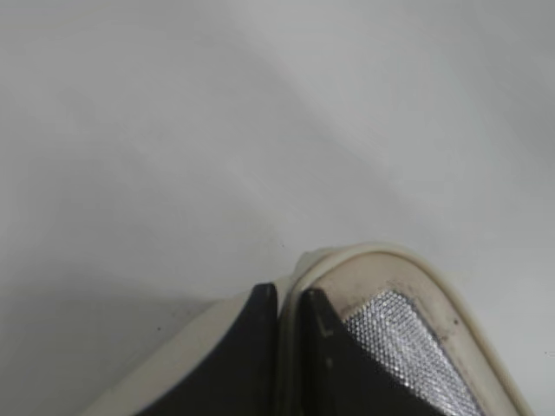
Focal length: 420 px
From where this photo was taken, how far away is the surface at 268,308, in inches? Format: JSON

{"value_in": 3.9}

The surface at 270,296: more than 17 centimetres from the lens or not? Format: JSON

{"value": false}

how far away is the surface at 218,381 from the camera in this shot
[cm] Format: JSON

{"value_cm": 7.1}

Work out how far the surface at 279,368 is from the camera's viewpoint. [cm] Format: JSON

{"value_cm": 10.1}

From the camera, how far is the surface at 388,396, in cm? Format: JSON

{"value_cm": 6.7}

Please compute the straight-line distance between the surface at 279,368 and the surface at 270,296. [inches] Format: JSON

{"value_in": 0.7}

